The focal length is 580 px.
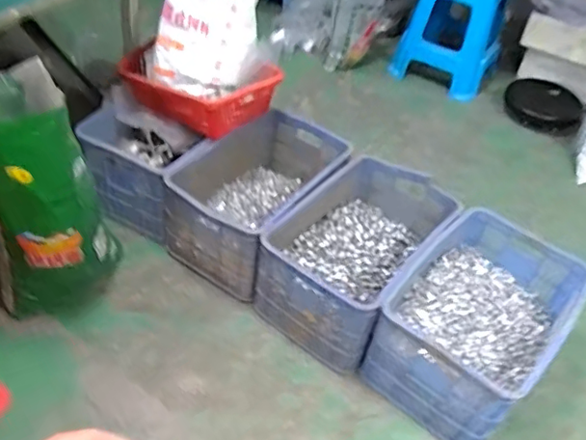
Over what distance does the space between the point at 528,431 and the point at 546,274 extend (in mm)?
437

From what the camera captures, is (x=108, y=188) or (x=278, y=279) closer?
(x=278, y=279)

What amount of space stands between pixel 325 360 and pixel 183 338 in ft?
1.285

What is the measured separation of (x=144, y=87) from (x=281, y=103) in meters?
0.769

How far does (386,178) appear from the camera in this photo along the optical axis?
71.22 inches

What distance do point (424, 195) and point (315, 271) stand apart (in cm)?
46.1

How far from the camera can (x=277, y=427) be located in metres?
1.403

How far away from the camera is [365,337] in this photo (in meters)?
1.479

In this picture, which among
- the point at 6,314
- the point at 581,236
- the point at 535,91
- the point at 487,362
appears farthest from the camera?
the point at 535,91

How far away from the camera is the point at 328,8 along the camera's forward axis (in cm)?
279.5

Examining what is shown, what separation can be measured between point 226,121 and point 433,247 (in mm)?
714

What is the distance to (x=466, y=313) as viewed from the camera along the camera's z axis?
153.0 cm

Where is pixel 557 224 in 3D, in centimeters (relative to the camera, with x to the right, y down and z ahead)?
(96.5, 1.6, 217.3)

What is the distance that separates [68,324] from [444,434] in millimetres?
1007

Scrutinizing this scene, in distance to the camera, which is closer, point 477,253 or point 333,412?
point 333,412

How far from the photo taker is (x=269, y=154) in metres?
2.073

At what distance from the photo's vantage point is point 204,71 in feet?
5.858

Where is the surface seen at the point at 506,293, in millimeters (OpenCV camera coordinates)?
(588, 204, 1632)

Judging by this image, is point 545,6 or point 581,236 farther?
point 545,6

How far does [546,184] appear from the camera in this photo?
7.460ft

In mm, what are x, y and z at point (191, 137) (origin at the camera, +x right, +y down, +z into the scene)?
(-326, -264, 1832)

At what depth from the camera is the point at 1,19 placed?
1291 millimetres

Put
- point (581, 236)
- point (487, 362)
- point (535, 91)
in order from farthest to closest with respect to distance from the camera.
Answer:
point (535, 91)
point (581, 236)
point (487, 362)
